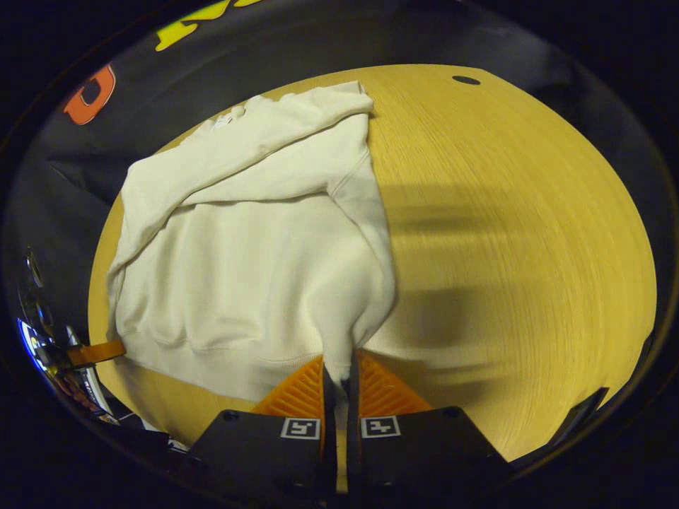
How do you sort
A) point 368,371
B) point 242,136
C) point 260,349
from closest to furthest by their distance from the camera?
1. point 368,371
2. point 260,349
3. point 242,136

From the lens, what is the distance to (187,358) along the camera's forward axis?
0.505 feet

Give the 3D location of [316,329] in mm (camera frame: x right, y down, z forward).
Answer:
(-15, 55, 139)

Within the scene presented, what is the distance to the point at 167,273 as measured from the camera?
0.188m

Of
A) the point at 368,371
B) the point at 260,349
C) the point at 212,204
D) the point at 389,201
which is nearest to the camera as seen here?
the point at 368,371

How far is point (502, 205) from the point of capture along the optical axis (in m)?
0.145

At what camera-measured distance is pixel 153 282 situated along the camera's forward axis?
18.0 cm

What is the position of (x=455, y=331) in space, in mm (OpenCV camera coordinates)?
(73, 54, 122)

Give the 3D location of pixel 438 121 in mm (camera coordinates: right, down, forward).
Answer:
(111, -173, 200)

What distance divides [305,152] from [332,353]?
0.200m

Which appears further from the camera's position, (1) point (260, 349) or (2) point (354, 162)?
(2) point (354, 162)

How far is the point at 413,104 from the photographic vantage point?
0.225 metres

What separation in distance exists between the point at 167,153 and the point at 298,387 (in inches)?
16.76

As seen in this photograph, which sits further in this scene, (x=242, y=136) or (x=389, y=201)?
(x=242, y=136)

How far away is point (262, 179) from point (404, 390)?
0.217m

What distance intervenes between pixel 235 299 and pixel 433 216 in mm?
167

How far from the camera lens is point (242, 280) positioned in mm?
167

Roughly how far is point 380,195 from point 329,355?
13.5 cm

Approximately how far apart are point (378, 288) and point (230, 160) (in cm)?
21.6

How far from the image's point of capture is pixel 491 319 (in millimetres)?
118

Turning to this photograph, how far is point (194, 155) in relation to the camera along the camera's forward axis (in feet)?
0.819

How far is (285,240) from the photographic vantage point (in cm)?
16.9

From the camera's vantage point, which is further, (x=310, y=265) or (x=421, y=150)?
(x=421, y=150)
